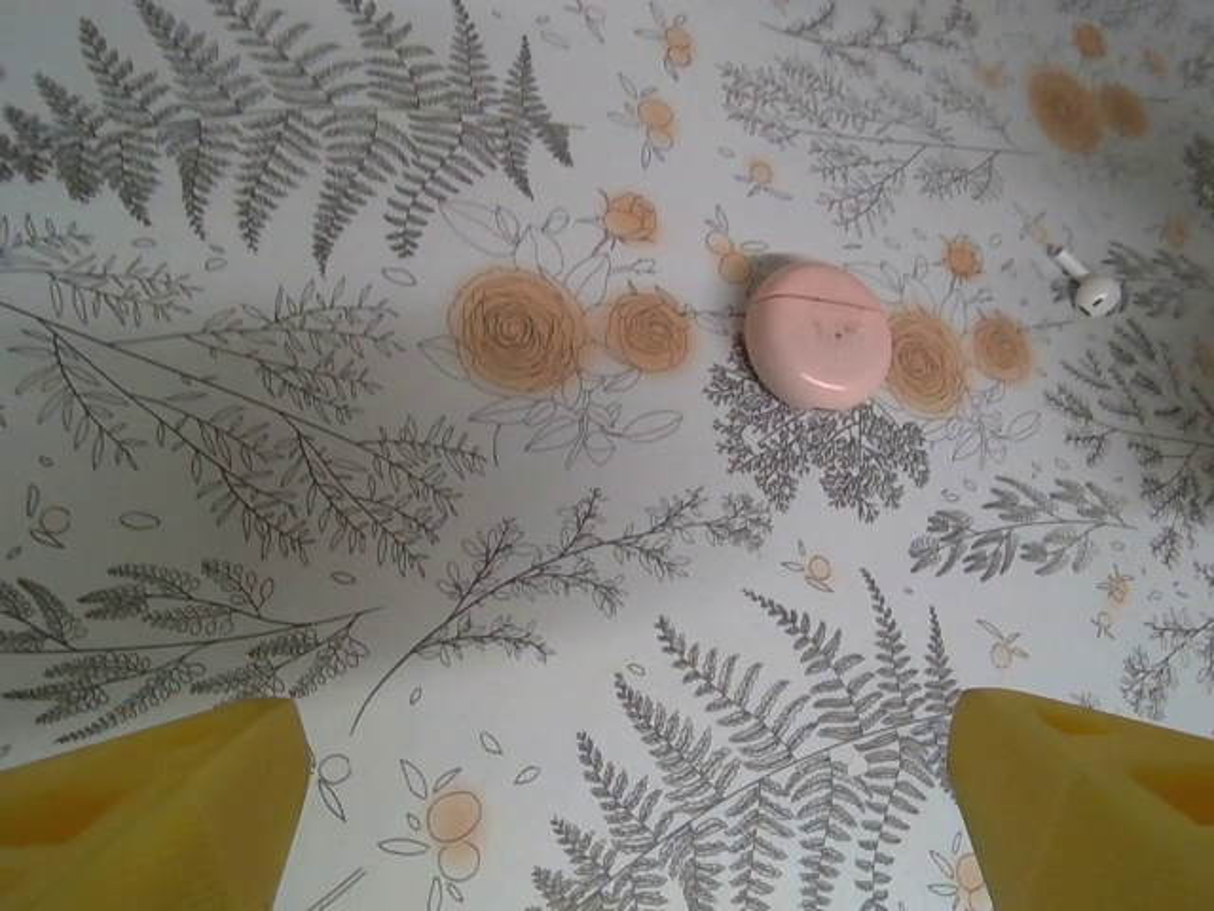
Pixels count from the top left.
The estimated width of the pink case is 48mm.
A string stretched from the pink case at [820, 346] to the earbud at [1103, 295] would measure 154mm.
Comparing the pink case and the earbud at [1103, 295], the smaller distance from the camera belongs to the pink case.
